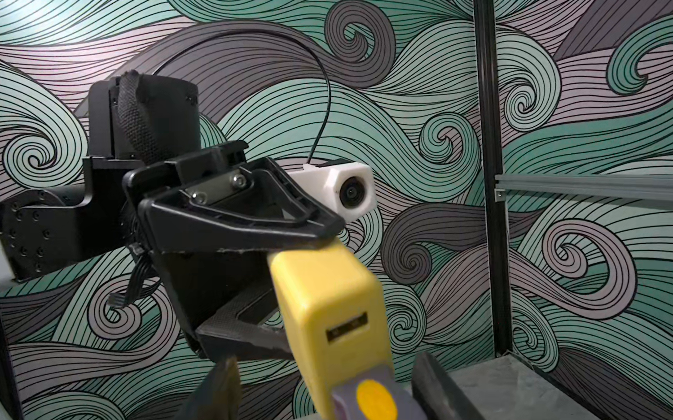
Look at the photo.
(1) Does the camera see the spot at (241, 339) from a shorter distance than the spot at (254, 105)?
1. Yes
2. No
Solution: 1
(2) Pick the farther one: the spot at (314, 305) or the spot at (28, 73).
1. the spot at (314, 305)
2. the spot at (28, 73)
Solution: 2
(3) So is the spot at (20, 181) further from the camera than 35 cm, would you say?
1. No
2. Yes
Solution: 2
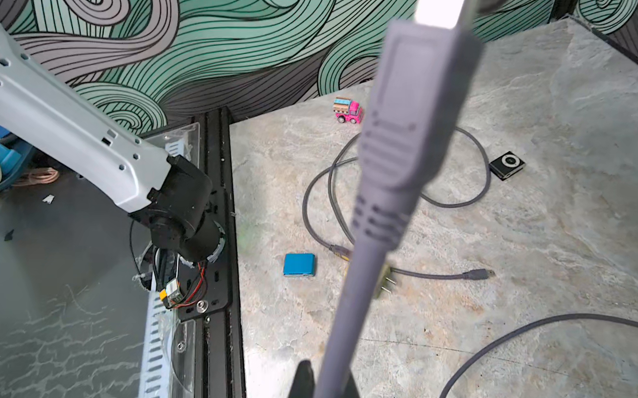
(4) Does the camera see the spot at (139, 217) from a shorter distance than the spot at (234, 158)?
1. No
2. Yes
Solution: 2
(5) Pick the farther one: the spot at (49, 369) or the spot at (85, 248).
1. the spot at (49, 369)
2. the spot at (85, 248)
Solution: 2
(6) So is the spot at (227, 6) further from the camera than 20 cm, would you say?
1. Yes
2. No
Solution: 1
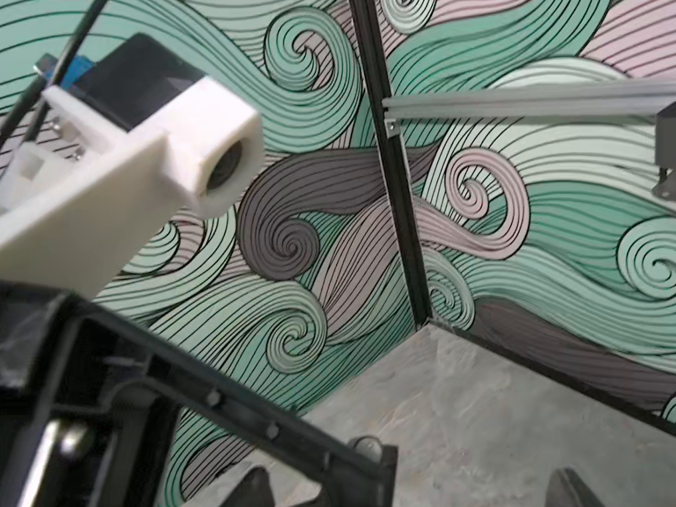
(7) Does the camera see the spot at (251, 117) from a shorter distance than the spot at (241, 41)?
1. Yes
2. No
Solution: 1
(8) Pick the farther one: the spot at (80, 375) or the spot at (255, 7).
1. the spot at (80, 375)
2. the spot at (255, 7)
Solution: 2
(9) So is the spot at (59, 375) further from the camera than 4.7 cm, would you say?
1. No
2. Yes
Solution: 2
